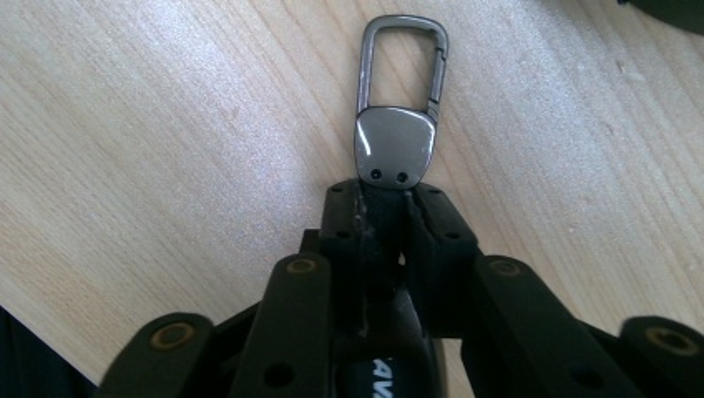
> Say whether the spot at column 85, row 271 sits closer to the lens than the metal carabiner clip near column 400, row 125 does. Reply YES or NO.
NO
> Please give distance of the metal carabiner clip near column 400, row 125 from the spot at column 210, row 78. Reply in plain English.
It's about 5.3 cm.
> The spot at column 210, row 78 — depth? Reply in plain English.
Close to 9.6 cm.
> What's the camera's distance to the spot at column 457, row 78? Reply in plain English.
9.5 cm.
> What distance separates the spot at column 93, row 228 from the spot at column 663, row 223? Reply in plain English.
roughly 17.2 cm
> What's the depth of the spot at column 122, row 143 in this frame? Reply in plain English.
It's roughly 10.2 cm from the lens.
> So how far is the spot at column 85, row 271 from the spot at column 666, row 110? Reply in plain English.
About 17.7 cm apart.
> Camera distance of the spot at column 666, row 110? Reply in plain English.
Depth: 9.7 cm.
